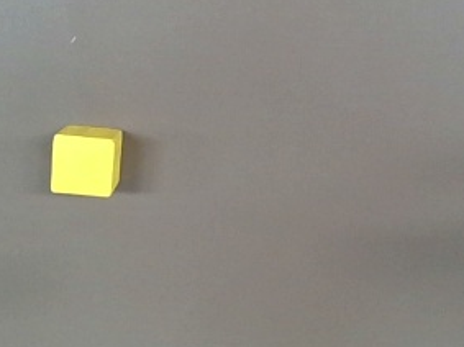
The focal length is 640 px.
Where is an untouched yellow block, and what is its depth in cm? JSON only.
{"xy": [87, 164], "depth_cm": 52.1}
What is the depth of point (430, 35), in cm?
55.2
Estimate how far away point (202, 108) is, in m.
0.561
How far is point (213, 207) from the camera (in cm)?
58.1
